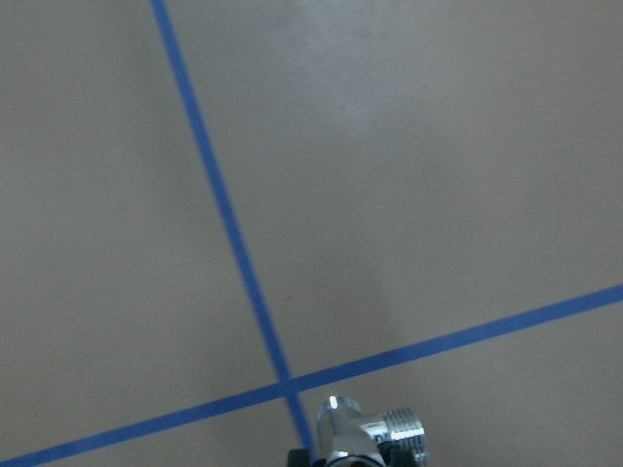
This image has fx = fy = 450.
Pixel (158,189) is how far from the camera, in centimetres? That's 32 cm.
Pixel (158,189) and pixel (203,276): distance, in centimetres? 7 cm
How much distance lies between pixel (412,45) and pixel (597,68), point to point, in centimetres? roughly 12 cm
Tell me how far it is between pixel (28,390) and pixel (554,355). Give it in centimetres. Roughly 37 cm.
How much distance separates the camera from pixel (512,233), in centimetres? It's roughly 28 cm from the lens.
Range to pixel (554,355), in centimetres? 28 cm, roughly.
